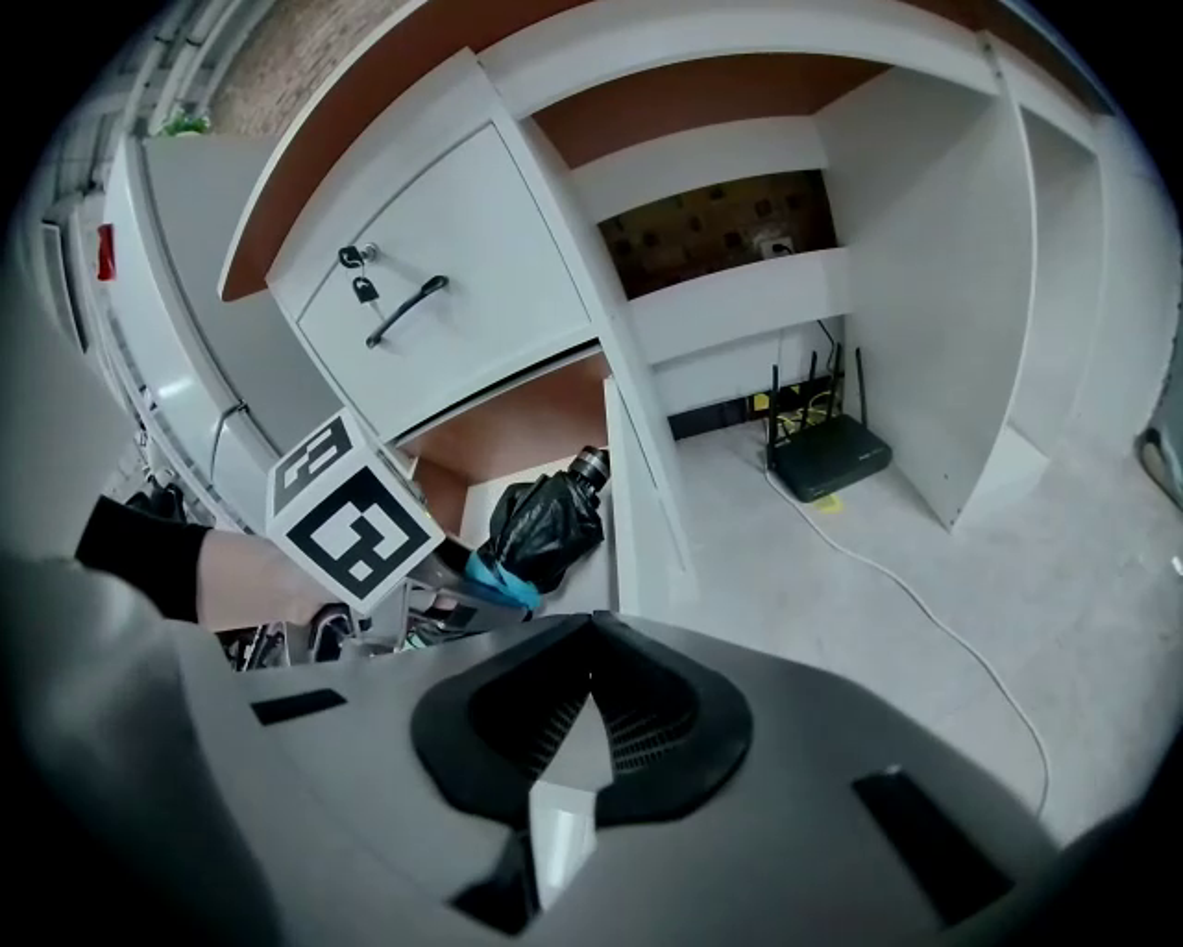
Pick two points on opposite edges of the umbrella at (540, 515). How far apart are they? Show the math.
Physical size ≈ 9.2 cm
Opposite edges: (501, 495), (596, 545)
Apparent size = √((596 − 501)² + (545 − 495)²) = 107 px
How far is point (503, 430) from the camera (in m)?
0.30
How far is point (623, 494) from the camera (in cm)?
18.6
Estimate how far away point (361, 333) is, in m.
0.21
